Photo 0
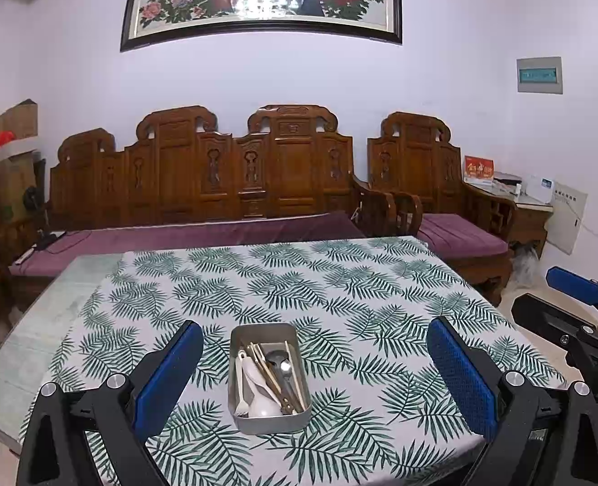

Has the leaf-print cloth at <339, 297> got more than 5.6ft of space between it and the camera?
no
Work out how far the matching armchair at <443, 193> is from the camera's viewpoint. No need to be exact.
Its depth is about 5ft.
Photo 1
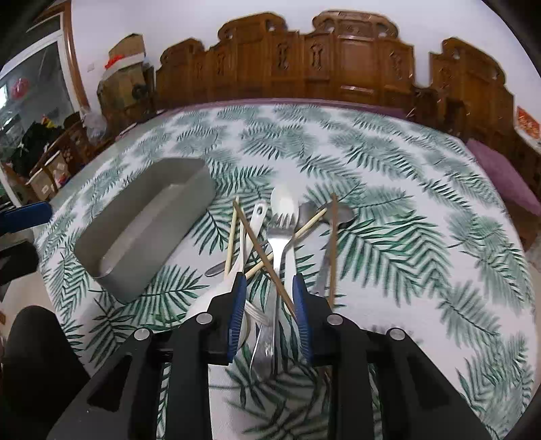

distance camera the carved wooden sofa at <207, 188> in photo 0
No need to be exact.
The depth is 5ft.
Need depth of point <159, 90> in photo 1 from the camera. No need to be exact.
Looks like 5ft.
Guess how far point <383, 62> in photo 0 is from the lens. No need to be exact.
Estimated at 5ft.
